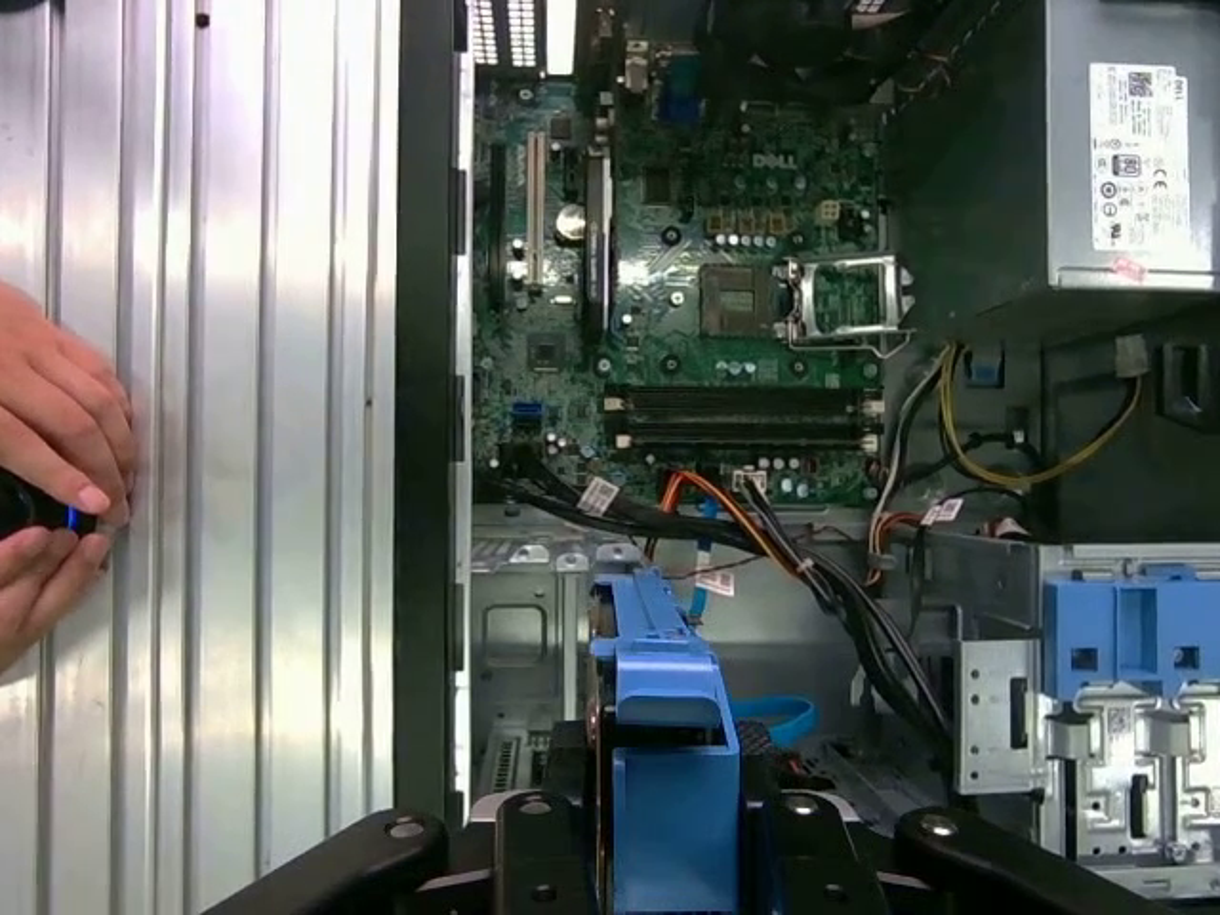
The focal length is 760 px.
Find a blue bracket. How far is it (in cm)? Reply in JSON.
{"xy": [675, 786], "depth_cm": 12.4}
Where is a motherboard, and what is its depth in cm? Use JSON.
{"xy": [689, 290], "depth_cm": 43.7}
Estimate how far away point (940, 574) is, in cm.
37.5
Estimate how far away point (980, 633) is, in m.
0.339
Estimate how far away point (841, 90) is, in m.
0.384
